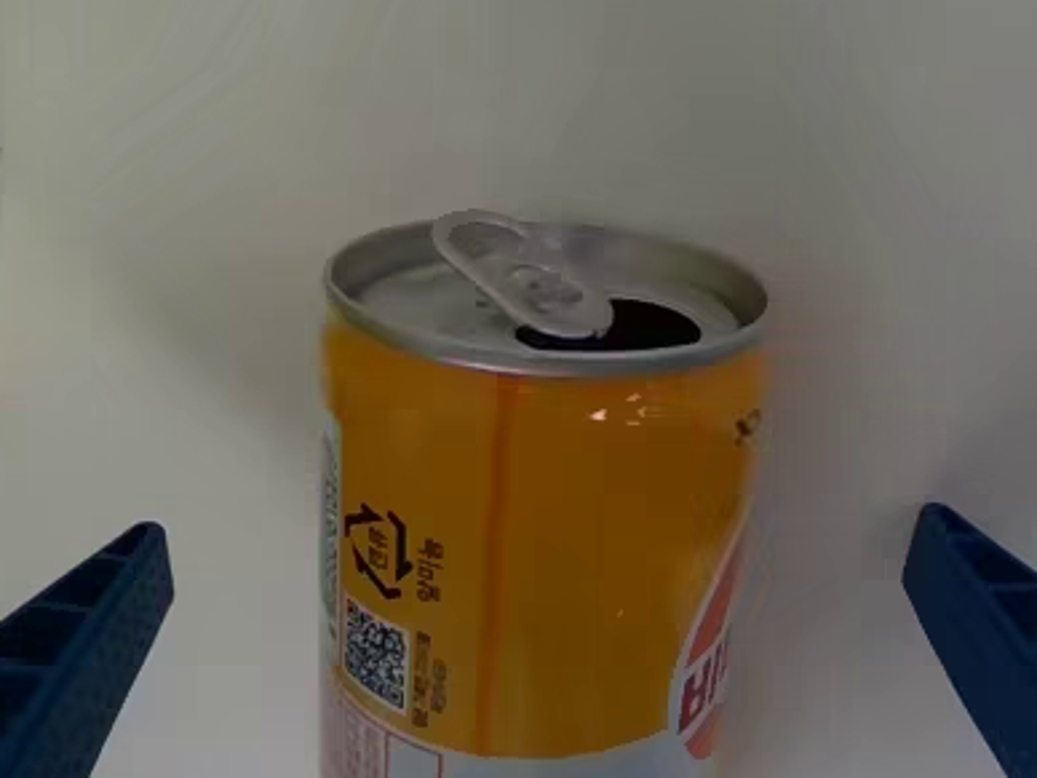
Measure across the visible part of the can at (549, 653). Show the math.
Physical span ≈ 4.6 cm
Edge pixels: (326, 651), (727, 656)
Span in pixels = √((727 − 326)² + (656 − 651)²) = 401 px
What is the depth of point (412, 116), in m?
0.156
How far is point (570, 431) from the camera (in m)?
0.100
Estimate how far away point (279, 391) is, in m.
0.179
